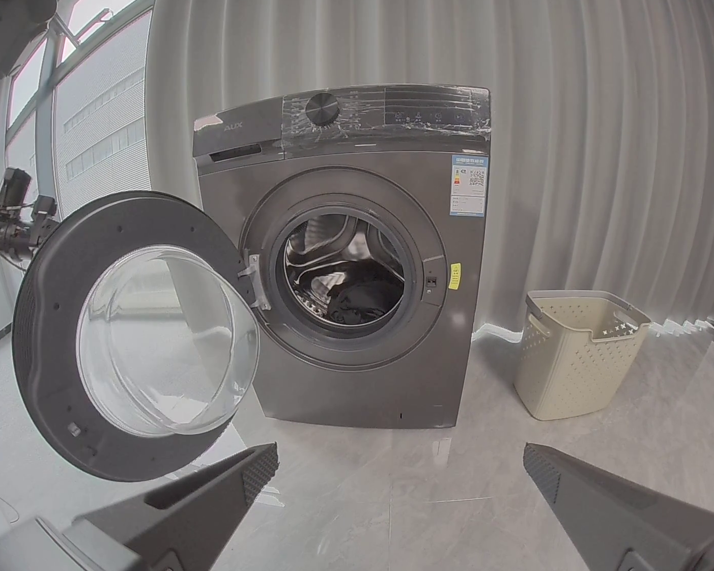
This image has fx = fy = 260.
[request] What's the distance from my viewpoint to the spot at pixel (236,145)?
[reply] ~0.47 m
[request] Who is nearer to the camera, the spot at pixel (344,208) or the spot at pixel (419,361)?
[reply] the spot at pixel (344,208)
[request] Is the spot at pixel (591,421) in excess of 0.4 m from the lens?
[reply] yep
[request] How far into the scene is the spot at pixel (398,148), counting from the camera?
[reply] ~0.43 m
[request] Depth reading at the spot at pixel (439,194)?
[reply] ~0.45 m
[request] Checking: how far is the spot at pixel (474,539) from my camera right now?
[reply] ~0.37 m
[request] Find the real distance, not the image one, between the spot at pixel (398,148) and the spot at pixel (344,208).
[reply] ~0.14 m
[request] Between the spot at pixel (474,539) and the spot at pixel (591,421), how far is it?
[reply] ~0.55 m
